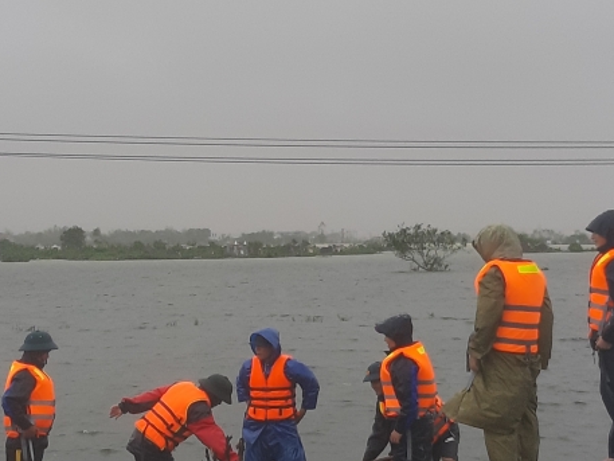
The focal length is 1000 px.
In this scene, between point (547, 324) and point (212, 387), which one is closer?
point (547, 324)

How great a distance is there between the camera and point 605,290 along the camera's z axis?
743 centimetres

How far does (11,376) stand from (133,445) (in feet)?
4.86

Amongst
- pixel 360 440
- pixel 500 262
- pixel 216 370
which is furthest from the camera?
pixel 216 370

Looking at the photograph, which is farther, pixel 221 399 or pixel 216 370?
pixel 216 370

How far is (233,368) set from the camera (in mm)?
32191

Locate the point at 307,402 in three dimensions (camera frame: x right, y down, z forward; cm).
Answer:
(-1, 172, 1008)

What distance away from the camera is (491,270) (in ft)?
22.2

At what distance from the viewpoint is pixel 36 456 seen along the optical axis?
8.73 meters

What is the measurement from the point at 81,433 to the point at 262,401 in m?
11.6

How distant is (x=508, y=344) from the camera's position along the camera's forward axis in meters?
6.82

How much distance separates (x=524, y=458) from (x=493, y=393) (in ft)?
2.31

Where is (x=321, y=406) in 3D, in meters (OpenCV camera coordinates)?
(0.32, 4.09, 23.43)

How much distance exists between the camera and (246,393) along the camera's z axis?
10.1 m

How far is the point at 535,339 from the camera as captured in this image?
22.5 feet

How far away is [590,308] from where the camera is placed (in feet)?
25.3

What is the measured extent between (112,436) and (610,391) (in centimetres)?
1434

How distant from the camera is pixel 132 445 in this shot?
9.53 meters

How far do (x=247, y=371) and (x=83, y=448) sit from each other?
32.5 ft

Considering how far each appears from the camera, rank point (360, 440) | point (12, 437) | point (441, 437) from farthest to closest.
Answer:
1. point (360, 440)
2. point (441, 437)
3. point (12, 437)

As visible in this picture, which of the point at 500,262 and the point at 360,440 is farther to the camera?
the point at 360,440

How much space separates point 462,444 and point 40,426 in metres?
11.2

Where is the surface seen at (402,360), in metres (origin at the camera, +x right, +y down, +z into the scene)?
(0.92, 1.29, 10.06)
